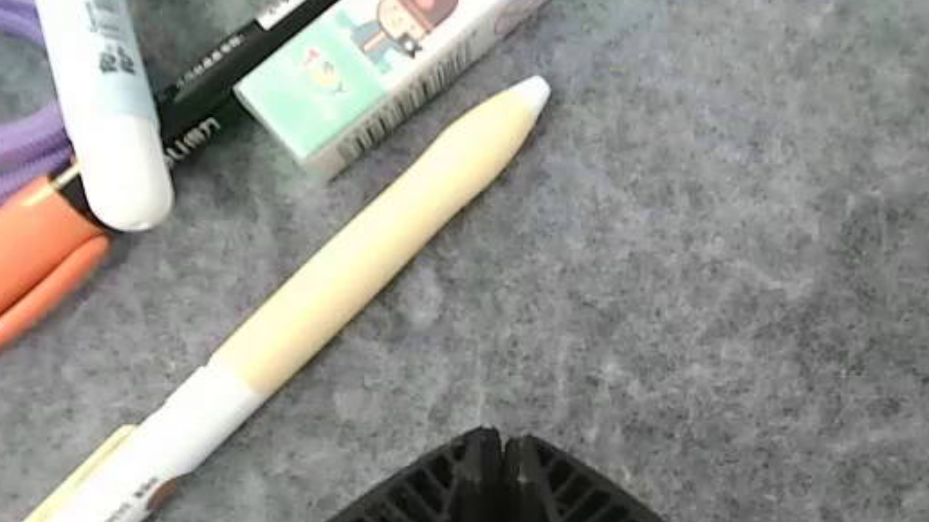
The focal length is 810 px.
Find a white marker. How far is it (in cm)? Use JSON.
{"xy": [92, 69], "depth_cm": 12.0}
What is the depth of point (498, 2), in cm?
13.0
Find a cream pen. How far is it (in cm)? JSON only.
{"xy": [345, 275], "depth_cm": 12.9}
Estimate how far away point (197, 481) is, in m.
0.133
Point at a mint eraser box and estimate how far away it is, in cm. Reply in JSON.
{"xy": [417, 15], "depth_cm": 12.8}
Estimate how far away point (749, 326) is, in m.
0.140
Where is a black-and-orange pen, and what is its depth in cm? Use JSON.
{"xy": [291, 6], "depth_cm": 13.2}
